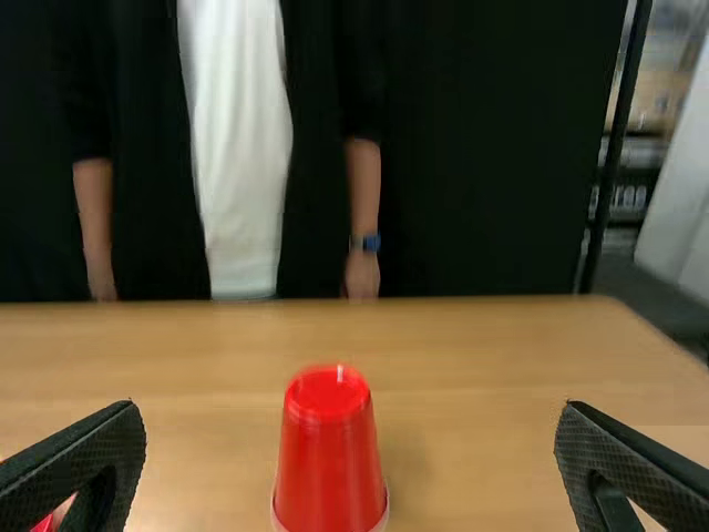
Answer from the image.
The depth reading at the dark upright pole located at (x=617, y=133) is 0.964 m.
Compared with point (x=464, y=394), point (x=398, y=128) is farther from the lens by 0.277 m.
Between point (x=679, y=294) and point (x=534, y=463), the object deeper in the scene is point (x=679, y=294).
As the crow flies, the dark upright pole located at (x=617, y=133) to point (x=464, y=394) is 0.811 m.
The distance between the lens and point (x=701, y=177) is 2.007 m.
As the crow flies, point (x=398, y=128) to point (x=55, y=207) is 0.616 m.
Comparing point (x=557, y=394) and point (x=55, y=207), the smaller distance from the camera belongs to point (x=557, y=394).
